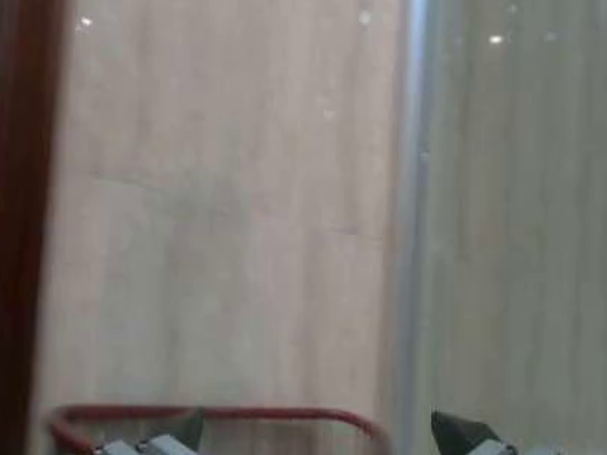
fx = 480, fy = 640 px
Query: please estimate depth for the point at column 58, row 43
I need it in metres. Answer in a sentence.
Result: From the viewpoint of this photo, the point at column 58, row 43 is 0.510 metres away.
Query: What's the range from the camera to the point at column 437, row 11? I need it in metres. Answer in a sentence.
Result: The point at column 437, row 11 has a depth from the camera of 0.788 metres.
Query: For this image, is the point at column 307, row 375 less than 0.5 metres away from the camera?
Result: nope
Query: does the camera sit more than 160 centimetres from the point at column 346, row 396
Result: nope
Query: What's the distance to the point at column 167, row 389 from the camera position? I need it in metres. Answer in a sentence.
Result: The point at column 167, row 389 lies at roughly 0.570 metres from the camera.
